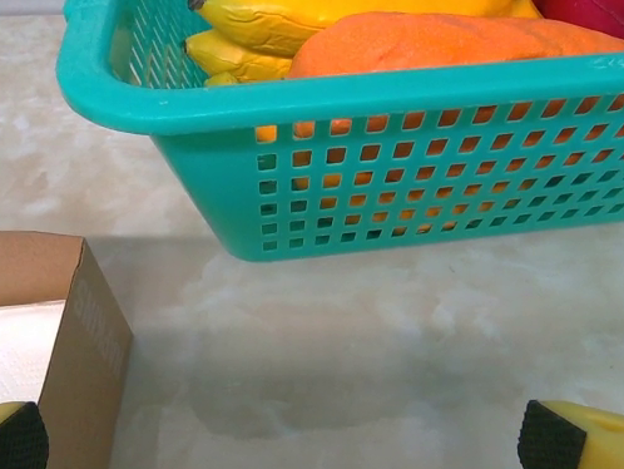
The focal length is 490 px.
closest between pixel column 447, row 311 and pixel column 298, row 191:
Pixel column 298, row 191
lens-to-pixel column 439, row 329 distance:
19.8 centimeters
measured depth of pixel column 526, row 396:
18.0 centimeters
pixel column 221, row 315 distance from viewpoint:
19.9 centimeters
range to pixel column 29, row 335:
16.0 centimeters
